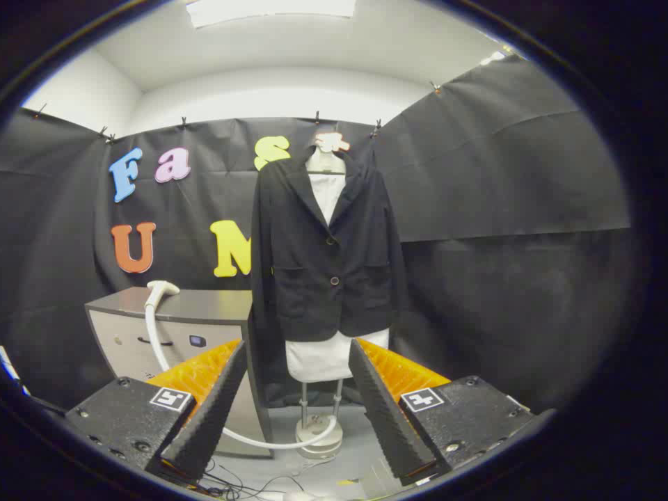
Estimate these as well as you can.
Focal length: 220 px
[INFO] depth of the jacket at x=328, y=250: 61 centimetres.
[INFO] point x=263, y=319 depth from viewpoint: 58 centimetres.
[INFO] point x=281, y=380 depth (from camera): 89 centimetres.
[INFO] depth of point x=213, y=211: 95 centimetres.
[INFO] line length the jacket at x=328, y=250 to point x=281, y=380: 80 centimetres.
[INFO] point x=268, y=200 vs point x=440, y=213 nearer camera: Point x=268, y=200.
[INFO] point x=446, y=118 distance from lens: 67 centimetres.
